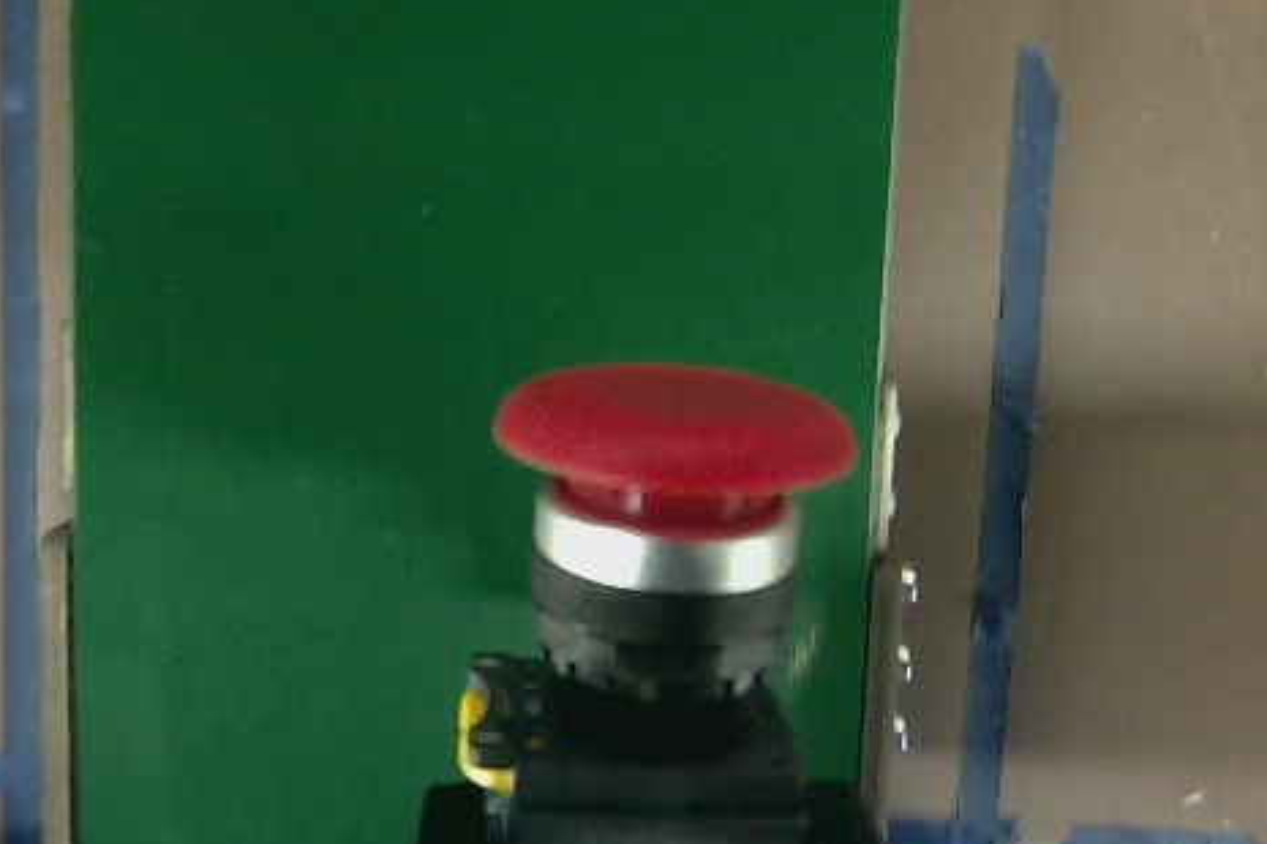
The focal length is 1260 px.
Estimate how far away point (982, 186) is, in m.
0.277
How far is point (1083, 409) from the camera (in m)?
0.282
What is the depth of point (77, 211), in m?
0.221
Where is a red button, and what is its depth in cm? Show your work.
Pixel: (660, 447)
Endpoints: (505, 450), (854, 450)
Apparent size = 854 − 505 = 349 px
Real size ≈ 3.9 cm
Distance = focal length × real size ÷ apparent size = 1260 × 3.9 ÷ 349 = 14.1 cm
